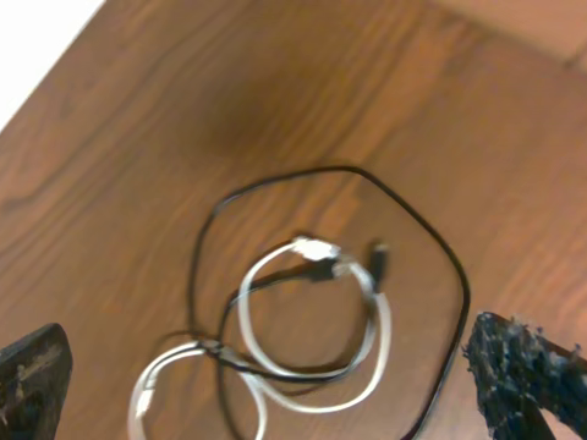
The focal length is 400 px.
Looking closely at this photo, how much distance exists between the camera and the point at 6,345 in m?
0.350

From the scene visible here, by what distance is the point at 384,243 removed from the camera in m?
0.314

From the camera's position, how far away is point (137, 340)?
0.329 metres

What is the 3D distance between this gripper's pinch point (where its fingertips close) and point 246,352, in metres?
0.231

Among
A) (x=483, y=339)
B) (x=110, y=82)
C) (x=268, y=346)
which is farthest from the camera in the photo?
(x=110, y=82)

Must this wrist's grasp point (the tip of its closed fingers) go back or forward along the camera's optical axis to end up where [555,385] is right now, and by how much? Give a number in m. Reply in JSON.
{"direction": "back", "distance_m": 0.024}

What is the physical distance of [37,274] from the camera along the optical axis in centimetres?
35.8

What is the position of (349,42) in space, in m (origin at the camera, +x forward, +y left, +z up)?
(0.353, -0.048, 0.157)

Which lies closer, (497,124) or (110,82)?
(497,124)

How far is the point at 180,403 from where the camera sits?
0.313m

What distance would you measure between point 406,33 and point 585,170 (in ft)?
0.569

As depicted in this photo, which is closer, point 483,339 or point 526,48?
point 483,339

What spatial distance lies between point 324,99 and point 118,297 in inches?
9.89

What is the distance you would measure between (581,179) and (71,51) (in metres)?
0.480

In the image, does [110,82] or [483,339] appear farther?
[110,82]

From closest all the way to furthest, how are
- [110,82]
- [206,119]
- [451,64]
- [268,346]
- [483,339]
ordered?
[483,339], [268,346], [451,64], [206,119], [110,82]

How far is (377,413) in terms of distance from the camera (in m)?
0.291

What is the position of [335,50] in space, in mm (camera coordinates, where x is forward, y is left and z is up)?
(354, -37, 150)

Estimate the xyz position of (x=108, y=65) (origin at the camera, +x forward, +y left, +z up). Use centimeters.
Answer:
(39.2, 19.1, 16.0)

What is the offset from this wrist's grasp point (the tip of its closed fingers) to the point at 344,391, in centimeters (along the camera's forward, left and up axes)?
(20.2, -4.5, -9.2)

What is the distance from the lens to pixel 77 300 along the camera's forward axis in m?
0.346

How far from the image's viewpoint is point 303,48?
0.359 m

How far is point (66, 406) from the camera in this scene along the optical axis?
0.327 meters

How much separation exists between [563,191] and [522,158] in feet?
0.116

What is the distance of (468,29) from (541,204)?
154mm

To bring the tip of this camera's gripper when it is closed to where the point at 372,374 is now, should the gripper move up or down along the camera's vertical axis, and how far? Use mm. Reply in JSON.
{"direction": "down", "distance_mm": 79}

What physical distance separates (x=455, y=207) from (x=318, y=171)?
10.8cm
